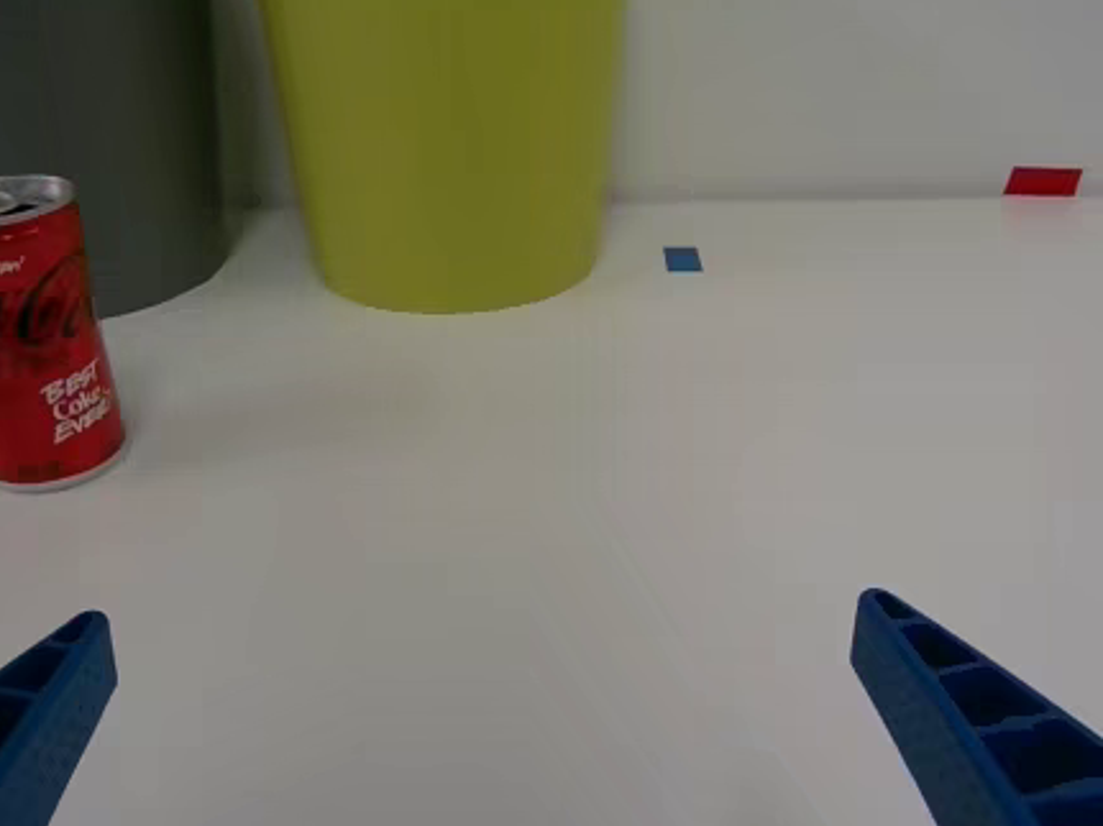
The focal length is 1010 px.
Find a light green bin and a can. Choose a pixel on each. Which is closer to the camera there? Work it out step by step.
Light green bin: pixel (444, 26), depth ≈ 43.0 cm
Can: pixel (14, 290), depth ≈ 33.0 cm
Compare the depths: 33.0 < 43.0
Answer: can
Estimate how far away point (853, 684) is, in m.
0.27
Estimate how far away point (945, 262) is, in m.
0.54
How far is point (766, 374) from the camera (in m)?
0.43
